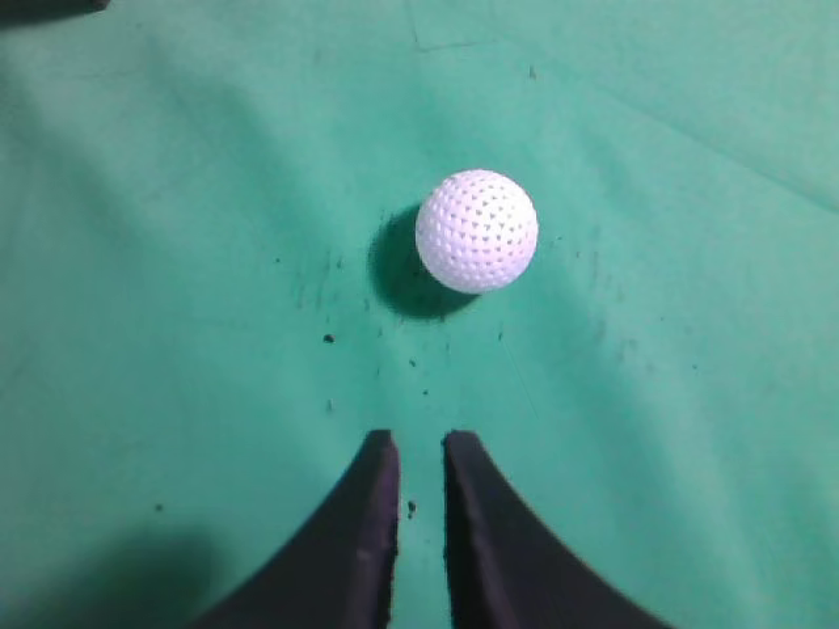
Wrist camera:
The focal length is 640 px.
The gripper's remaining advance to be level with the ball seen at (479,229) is 3.6 in.
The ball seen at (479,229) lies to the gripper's right.
